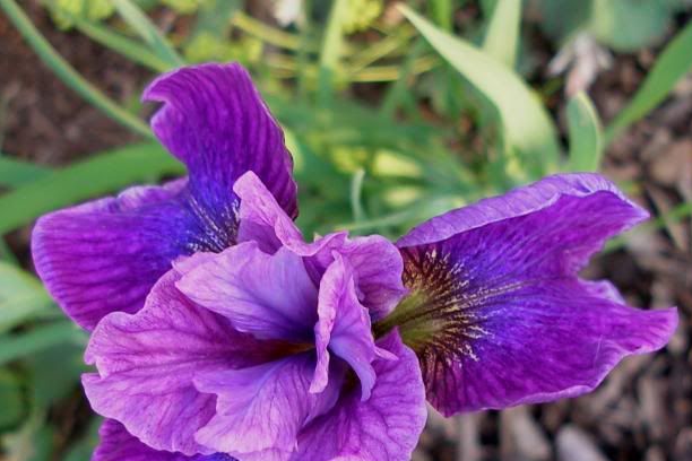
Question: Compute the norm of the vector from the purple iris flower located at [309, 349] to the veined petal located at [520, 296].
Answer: About 4.0 cm

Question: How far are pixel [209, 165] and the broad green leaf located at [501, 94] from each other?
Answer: About 6.4 cm

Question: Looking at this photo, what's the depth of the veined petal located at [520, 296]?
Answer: About 25.1 cm

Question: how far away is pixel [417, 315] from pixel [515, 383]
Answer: About 2.3 cm

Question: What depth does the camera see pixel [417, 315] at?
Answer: About 26.0 cm

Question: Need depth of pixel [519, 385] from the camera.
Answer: About 24.8 cm

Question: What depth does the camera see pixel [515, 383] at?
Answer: About 24.8 cm

